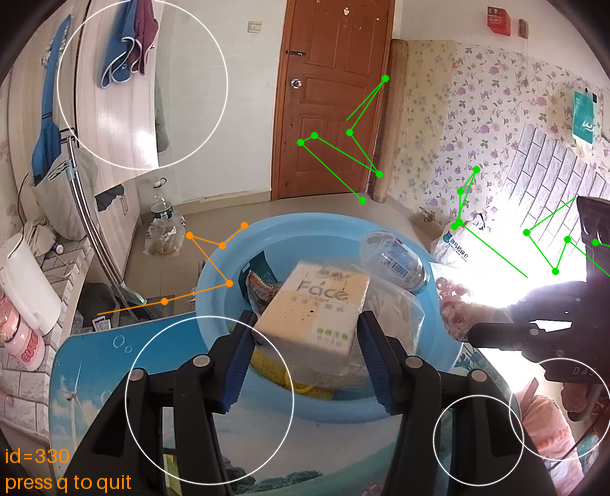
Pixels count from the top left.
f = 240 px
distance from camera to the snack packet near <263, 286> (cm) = 26.4
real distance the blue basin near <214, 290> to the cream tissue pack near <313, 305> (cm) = 11.8
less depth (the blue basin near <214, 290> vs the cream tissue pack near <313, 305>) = cream tissue pack
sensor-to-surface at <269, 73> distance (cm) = 115.7
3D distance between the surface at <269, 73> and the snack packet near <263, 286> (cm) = 150.7
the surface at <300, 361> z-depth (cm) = 10.9
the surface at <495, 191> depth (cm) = 103.6
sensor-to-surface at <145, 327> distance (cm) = 24.4
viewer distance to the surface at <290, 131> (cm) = 147.8
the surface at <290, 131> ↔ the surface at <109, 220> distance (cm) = 126.8
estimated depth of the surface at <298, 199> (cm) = 181.2
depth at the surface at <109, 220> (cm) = 76.4
